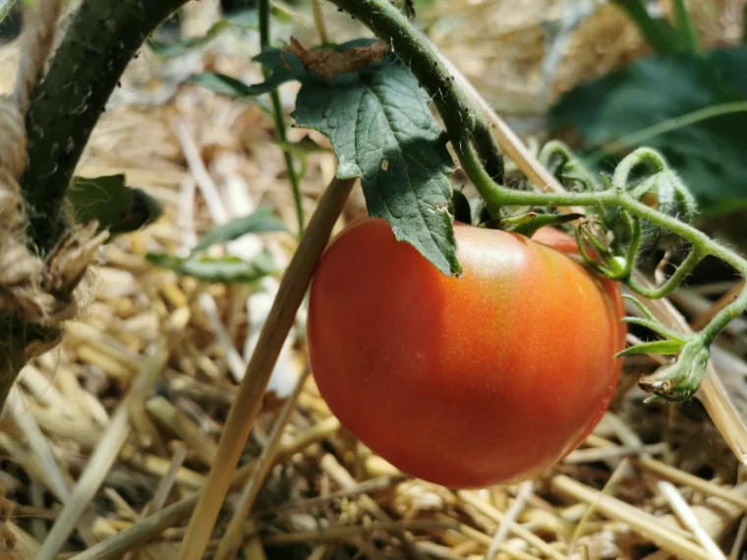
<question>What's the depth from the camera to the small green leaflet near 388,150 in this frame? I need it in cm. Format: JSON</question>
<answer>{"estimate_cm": 25}</answer>
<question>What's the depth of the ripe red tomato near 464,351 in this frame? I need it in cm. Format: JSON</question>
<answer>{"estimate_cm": 25}</answer>
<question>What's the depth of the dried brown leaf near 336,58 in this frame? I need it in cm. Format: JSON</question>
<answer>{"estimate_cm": 26}</answer>
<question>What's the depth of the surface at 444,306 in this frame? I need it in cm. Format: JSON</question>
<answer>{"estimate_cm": 25}</answer>
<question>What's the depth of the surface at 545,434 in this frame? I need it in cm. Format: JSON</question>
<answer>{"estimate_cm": 26}</answer>
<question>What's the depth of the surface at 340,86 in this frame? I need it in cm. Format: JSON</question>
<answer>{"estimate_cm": 26}</answer>
